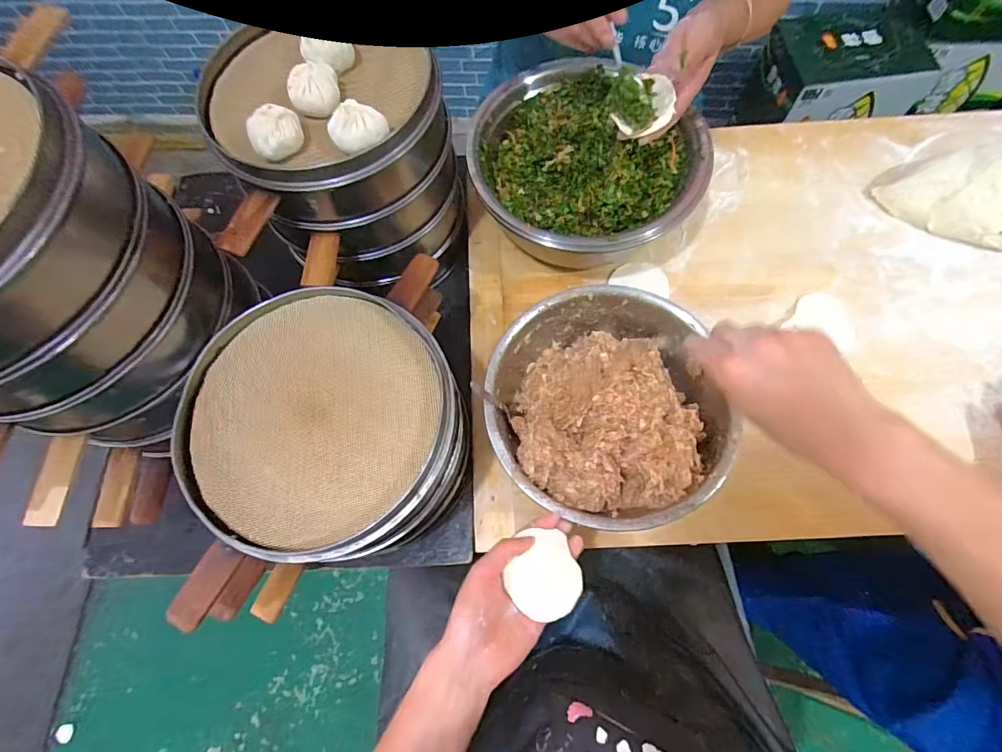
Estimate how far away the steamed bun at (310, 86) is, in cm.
46.2
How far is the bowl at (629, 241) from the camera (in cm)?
62.8
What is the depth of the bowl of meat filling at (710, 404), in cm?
52.3
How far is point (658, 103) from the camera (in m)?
0.489
